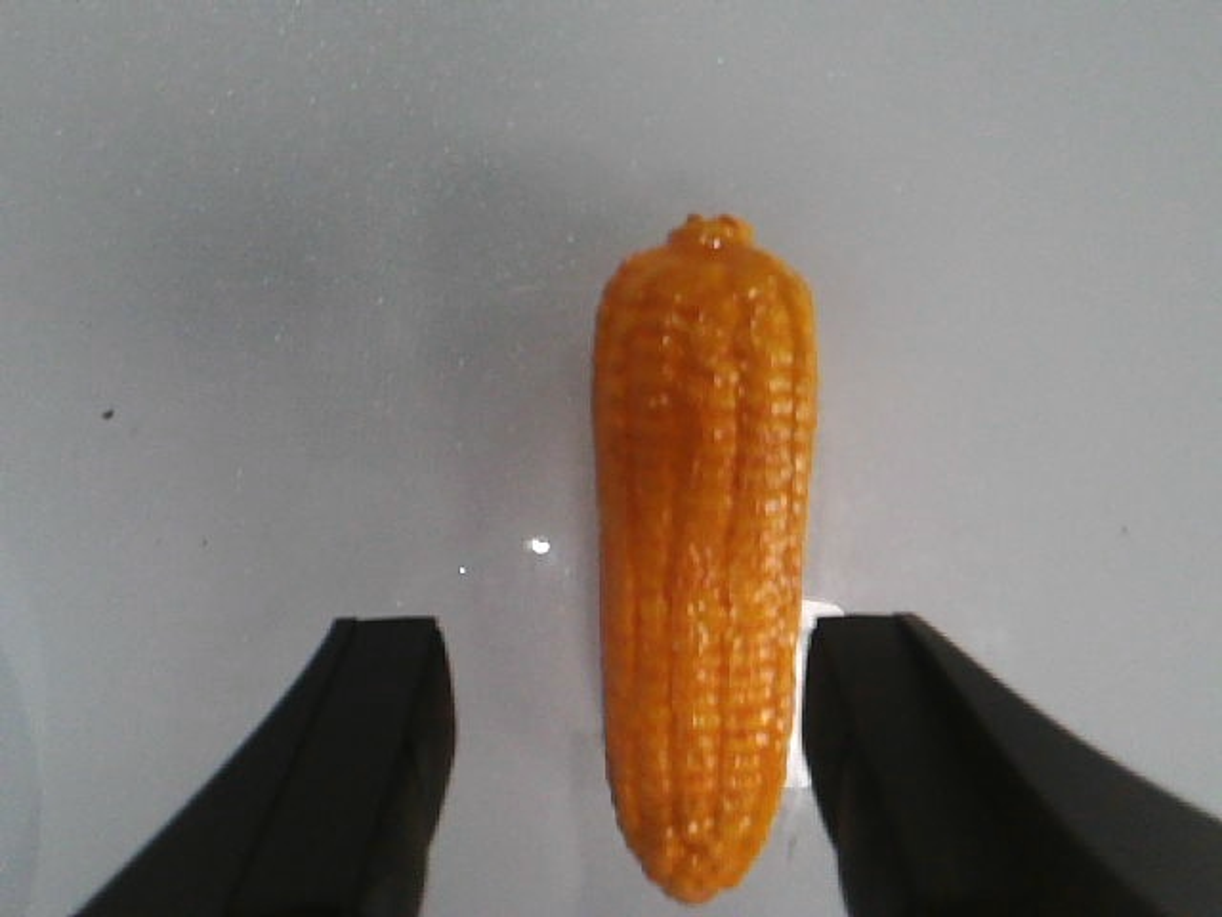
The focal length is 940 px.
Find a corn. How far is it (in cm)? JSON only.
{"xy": [707, 323], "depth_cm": 16.4}
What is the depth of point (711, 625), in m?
0.17
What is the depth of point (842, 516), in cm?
21.4
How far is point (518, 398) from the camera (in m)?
0.21
